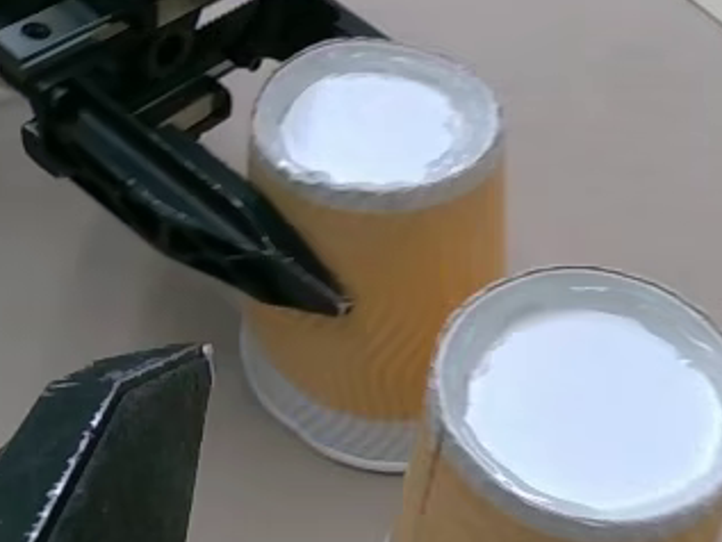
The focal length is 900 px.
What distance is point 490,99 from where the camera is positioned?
0.676 ft

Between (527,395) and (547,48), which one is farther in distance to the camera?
(547,48)

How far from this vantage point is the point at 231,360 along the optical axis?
0.809 ft

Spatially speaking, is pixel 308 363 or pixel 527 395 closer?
pixel 527 395

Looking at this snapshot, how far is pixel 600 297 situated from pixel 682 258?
0.13m

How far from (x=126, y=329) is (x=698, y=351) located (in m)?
0.16

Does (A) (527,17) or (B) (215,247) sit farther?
(A) (527,17)

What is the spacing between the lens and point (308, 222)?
19.2cm

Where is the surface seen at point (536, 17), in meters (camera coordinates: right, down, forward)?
(0.073, -0.105, 0.374)

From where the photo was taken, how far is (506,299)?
16.4 cm

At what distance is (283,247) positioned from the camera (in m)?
0.19

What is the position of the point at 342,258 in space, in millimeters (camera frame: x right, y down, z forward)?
(-4, -3, 194)

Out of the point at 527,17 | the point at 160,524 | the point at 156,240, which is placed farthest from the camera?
the point at 527,17

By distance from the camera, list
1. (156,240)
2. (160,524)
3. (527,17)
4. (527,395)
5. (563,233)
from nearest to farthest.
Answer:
(160,524), (527,395), (156,240), (563,233), (527,17)

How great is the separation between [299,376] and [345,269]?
1.47 inches

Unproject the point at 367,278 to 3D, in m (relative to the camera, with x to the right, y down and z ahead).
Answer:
(0.002, 0.002, 0.196)

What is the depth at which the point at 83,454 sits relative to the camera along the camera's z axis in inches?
2.70

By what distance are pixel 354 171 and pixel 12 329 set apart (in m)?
0.12

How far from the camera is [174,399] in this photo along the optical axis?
0.09 m

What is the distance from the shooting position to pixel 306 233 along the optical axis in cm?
19.4

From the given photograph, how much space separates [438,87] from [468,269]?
43 millimetres

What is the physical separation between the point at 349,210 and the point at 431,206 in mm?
17

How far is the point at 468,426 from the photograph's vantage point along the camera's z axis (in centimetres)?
14.8
